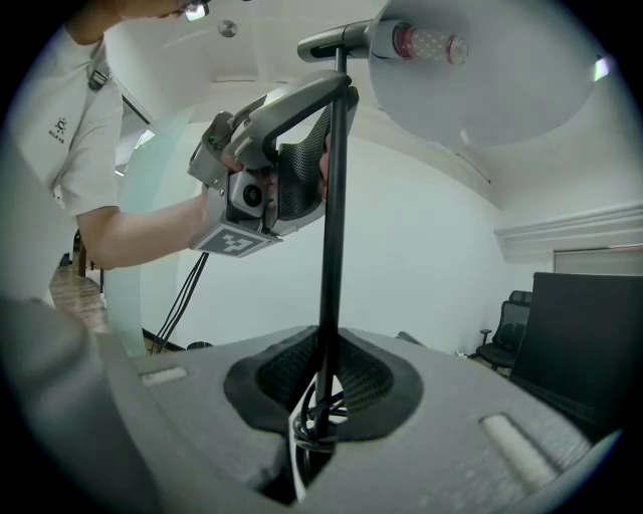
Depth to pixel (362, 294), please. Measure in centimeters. Approximately 127.1 cm.
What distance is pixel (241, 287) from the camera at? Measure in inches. Its depth is about 45.3 in.
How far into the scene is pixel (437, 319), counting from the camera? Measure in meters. Looks like 1.349 m.
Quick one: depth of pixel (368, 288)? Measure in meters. Roughly 1.279 m.
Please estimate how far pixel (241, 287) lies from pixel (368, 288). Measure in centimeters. My estimate is 107.4 cm.
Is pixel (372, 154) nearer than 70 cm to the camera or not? No
